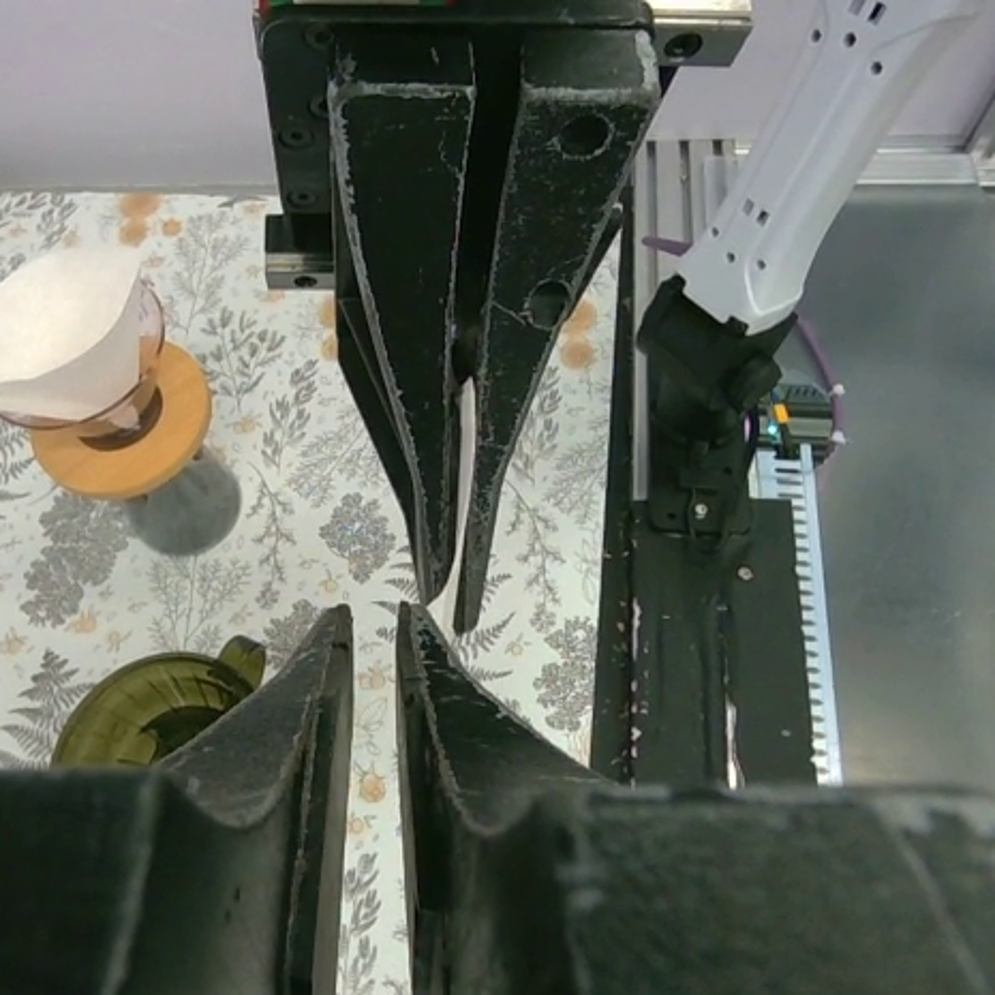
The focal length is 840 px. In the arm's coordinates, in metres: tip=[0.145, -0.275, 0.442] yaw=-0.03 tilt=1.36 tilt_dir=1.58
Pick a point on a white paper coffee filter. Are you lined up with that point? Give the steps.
White paper coffee filter: pixel (50, 343)
Going straight down, the gripper lands at: (492, 866)
Error right in the picture ≈ -0.206 m
Error up in the picture ≈ 0.238 m
Picture right, in the arm's axes = (cos(yaw), sin(yaw)) = (cos(-0.03), sin(-0.03)) = (1.000, -0.030)
Picture up, in the arm's axes = (-sin(yaw), cos(yaw)) = (0.030, 1.000)
Move = error right × picture right + error up × picture up = -0.206 × (1.000, -0.030) + 0.238 × (0.030, 1.000) = (-0.199, 0.244) m
Goal = tip + move = (0.145, -0.275) + (-0.199, 0.244) = (-0.054, -0.031) m
Length of the move = √((-0.199)² + 0.244²) = 0.315 m
Lined up (within 0.02 m)? 0.315 ≥ 0.02, so no
